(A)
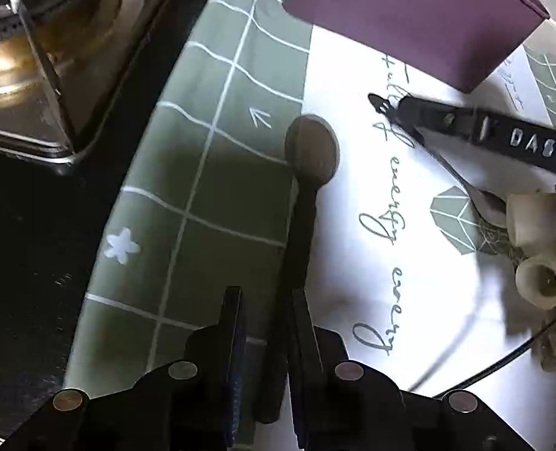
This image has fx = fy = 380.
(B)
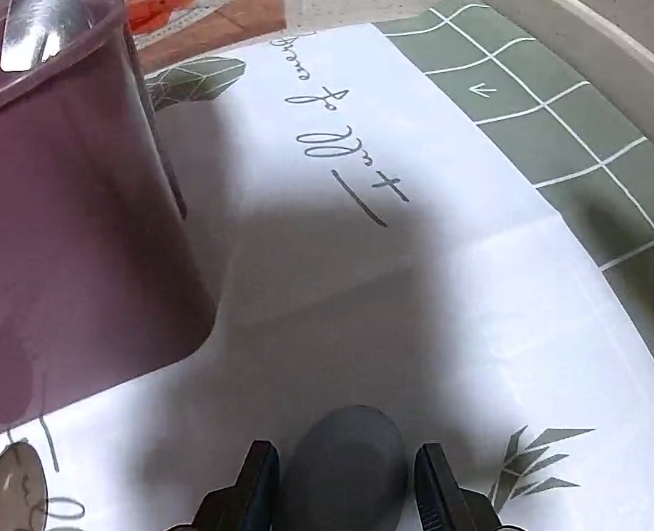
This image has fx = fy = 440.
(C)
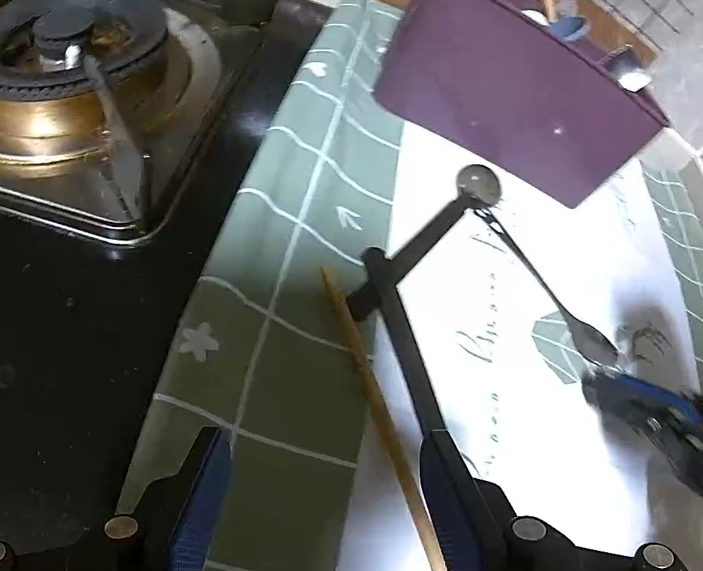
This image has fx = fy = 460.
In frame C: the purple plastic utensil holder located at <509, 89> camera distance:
25.6 centimetres
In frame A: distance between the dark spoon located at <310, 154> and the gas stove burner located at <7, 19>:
18.7 centimetres
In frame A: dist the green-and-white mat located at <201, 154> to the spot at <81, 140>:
5.8 centimetres
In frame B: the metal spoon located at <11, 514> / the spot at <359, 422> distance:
12.8 centimetres
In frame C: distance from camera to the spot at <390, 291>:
21.6 centimetres
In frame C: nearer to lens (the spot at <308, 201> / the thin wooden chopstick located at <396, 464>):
the thin wooden chopstick located at <396, 464>
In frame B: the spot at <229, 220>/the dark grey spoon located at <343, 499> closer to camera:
the dark grey spoon located at <343, 499>
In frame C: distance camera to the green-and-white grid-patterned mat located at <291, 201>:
20.3 centimetres
